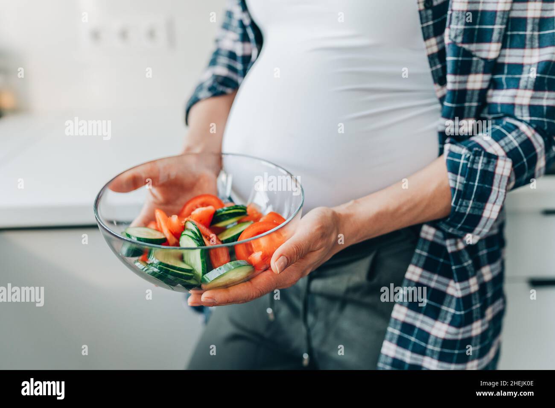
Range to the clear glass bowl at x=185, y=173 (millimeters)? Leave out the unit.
744
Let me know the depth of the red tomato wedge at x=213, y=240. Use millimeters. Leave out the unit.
613
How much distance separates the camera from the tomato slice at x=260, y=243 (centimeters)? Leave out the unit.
58.2
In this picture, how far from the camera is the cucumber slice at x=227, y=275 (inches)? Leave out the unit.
22.4
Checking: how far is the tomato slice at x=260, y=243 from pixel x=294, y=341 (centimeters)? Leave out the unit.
32.1
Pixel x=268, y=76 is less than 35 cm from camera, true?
No.
